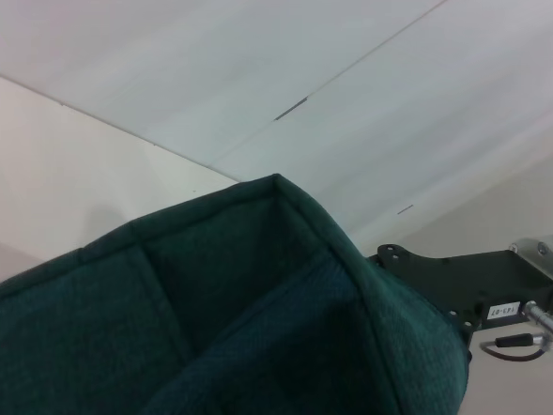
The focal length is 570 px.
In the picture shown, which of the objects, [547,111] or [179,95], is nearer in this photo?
[179,95]

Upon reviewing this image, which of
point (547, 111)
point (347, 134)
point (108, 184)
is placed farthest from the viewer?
point (547, 111)

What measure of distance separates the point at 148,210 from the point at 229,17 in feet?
0.588

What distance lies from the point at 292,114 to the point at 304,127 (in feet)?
0.155

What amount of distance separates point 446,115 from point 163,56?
539 millimetres

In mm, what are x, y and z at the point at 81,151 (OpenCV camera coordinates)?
(-157, -45, 461)

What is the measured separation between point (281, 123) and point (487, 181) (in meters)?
0.914

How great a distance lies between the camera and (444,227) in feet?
5.123

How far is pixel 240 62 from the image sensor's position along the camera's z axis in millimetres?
530

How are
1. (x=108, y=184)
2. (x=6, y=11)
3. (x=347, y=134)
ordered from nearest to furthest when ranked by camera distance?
(x=6, y=11) < (x=108, y=184) < (x=347, y=134)

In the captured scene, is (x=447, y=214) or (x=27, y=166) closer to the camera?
(x=27, y=166)

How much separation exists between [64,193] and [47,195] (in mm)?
19

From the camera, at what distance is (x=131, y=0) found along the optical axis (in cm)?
40.7

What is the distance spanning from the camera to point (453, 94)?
0.822 meters

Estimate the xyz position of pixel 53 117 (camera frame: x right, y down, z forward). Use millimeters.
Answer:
(-176, -71, 453)

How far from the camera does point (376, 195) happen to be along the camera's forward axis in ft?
3.624

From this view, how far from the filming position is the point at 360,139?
821 mm

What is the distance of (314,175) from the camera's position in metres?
0.867

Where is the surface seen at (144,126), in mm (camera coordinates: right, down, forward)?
(-128, -79, 554)

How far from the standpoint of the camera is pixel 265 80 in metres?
0.573

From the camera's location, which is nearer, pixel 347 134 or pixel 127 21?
pixel 127 21

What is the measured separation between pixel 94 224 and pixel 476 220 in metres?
1.303

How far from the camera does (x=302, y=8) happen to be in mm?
500
